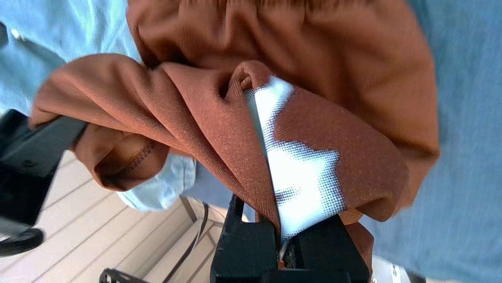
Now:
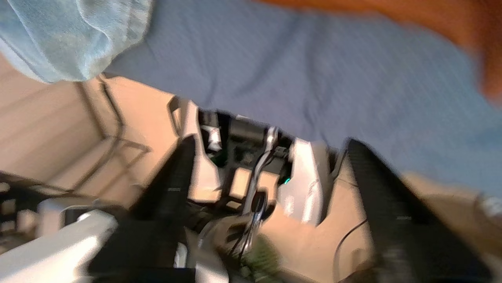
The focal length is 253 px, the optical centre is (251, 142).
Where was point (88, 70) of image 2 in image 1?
[171, 202]
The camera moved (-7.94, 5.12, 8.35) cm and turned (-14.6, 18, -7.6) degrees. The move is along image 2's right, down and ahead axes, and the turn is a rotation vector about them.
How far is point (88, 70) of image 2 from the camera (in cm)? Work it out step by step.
In image 1: (171, 202)
Lens distortion: small
Corrected for the turn = (171, 202) rotated by (14.6, -18, 7.6) degrees = (69, 122)
Disparity in y = 122 - 70 = 52 px
Pixels from centre = 122 - 142 = -20 px
Depth = (focal length · move down - pixels from centre · move ahead) / disparity = (253 · 5.12 - (-20) · 8.35) / 52 = (1295.36 - (-167)) / 52 = 1462.36 / 52 = 28.1 cm
